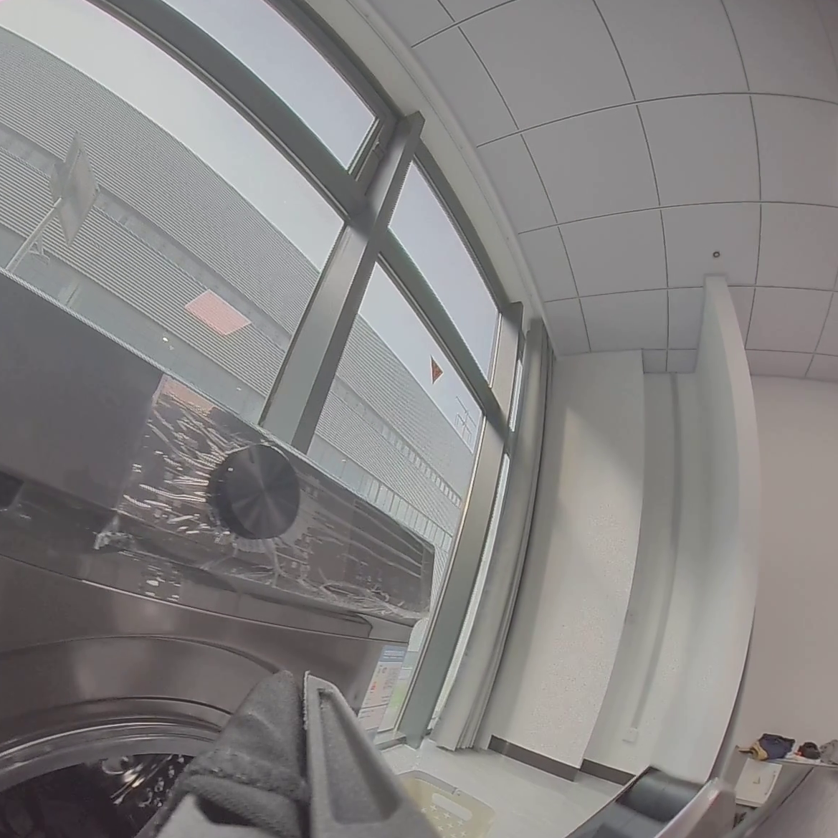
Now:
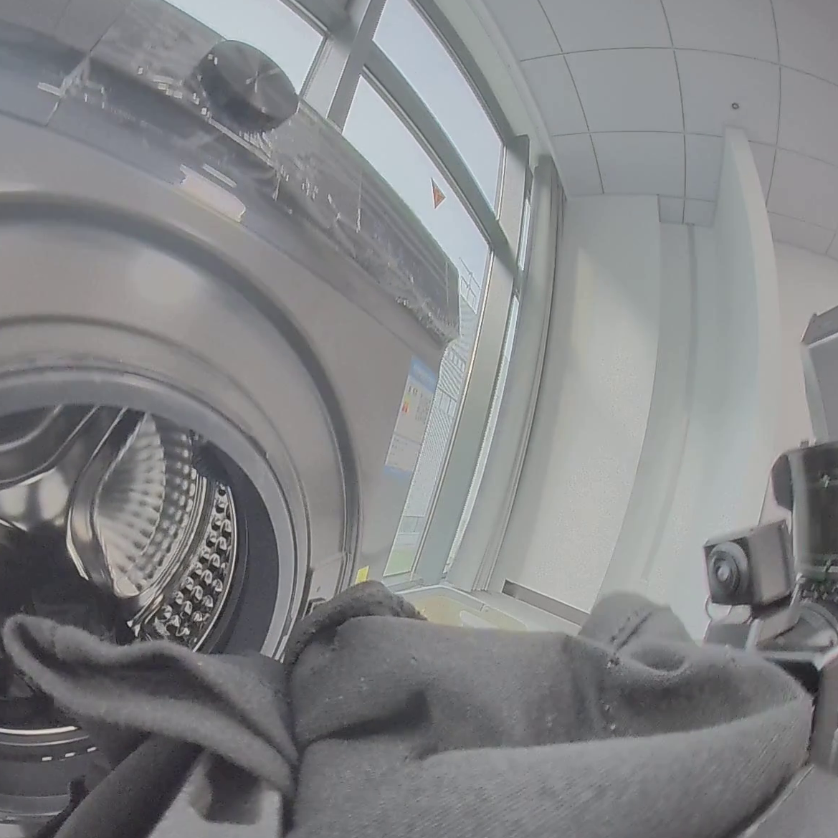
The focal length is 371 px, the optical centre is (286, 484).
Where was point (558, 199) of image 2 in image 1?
[548, 360]
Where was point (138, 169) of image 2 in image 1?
[159, 599]
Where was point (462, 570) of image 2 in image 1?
[447, 727]
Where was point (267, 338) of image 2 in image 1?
[255, 684]
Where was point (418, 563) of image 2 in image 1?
[402, 719]
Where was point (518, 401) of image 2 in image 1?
[506, 560]
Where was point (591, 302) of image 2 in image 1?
[578, 458]
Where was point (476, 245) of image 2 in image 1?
[470, 413]
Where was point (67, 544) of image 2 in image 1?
hidden
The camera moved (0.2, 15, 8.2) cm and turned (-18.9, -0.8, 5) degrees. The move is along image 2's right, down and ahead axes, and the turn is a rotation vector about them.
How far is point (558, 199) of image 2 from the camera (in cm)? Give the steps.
In image 1: (548, 360)
Lens distortion: too large to triangulate
Estimated depth ≈ 169.8 cm
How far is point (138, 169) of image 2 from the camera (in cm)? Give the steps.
In image 1: (159, 599)
Lens distortion: too large to triangulate
Estimated depth ≈ 13.3 cm
